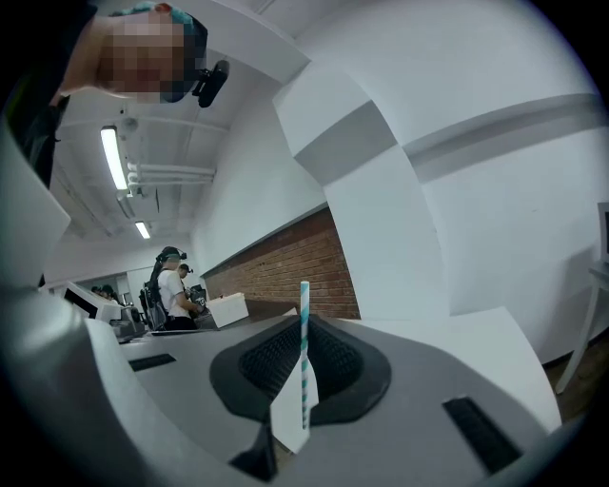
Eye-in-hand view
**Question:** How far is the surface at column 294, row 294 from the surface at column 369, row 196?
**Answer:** 100.2 cm

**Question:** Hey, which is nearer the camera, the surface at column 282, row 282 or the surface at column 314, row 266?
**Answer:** The surface at column 314, row 266

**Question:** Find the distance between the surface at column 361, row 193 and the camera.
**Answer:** 57.2 cm

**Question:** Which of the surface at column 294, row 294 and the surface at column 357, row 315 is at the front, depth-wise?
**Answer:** The surface at column 357, row 315

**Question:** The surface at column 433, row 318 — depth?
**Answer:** 42.8 cm

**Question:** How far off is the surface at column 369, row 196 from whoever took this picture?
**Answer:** 55.1 cm

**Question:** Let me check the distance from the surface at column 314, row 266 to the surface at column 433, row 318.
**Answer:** 77.5 cm

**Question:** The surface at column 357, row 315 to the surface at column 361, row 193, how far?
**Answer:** 75.2 cm

